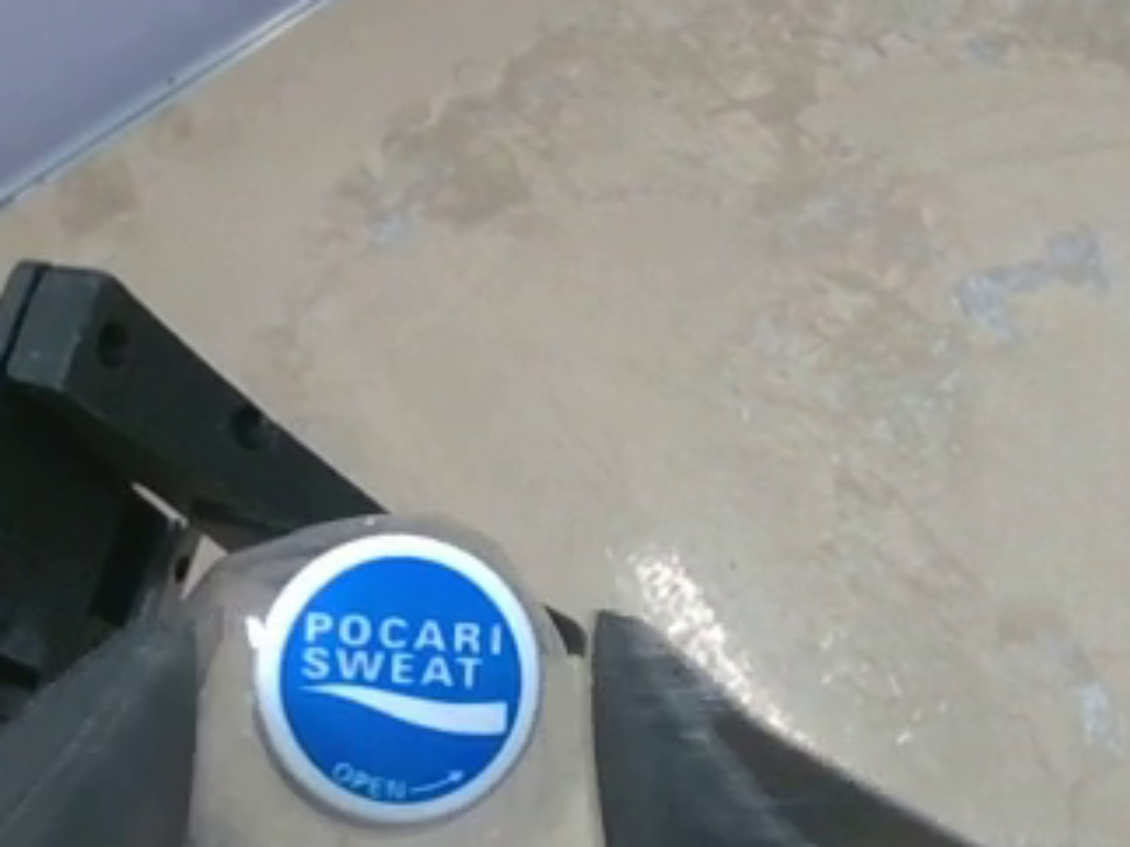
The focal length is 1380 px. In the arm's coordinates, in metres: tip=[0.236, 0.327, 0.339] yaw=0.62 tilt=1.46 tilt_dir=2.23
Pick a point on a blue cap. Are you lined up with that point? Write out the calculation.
Blue cap: at (397, 652)
Going straight down, the gripper lands at: (392, 645)
Gap right in the picture ≈ 0.005 m
Gap up in the picture ≈ -0.007 m
Picture right, in the arm's axes = (cos(yaw), sin(yaw)) = (cos(0.62), sin(0.62)) = (0.814, 0.581)
Picture up, in the arm's axes = (-sin(yaw), cos(yaw)) = (-0.581, 0.814)
Move = gap right × picture right + gap up × picture up = 0.005 × (0.814, 0.581) + (-0.007) × (-0.581, 0.814) = (0.008, -0.003) m
New position = tip + move = (0.236, 0.327) + (0.008, -0.003) = (0.244, 0.324) m
Distance to move = √(0.008² + (-0.003)²) = 0.009 m
Lined up (within 0.02 m)? 0.009 < 0.02, so yes
